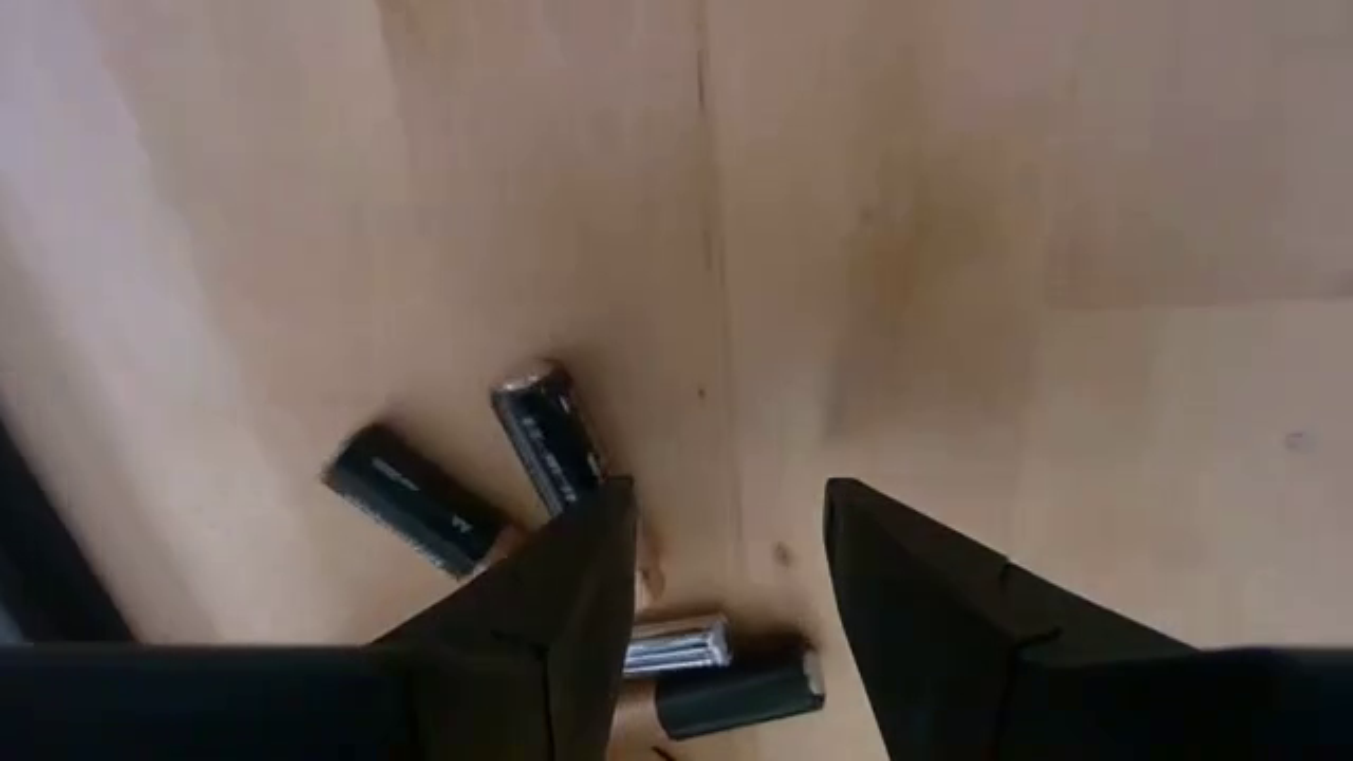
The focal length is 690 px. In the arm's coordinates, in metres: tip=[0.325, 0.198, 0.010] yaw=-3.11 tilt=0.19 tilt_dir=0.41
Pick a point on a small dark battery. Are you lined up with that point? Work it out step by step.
Small dark battery: pixel (387, 478)
Where the gripper would land: (753, 462)
Error right in the image ≈ -0.065 m
Error up in the image ≈ -0.003 m
Image right, in the arm's axes = (cos(yaw), sin(yaw)) = (cos(-3.11), sin(-3.11)) = (-1.000, -0.032)
Image up, in the arm's axes = (-sin(yaw), cos(yaw)) = (0.032, -1.000)
Move = error right × image right + error up × image up = -0.065 × (-1.000, -0.032) + (-0.003) × (0.032, -1.000) = (0.065, 0.005) m
Target = tip + move = (0.325, 0.198) + (0.065, 0.005) = (0.390, 0.203) m
Distance to move = √(0.065² + 0.005²) = 0.065 m
Lined up (within 0.02 m)? 0.065 ≥ 0.02, so no
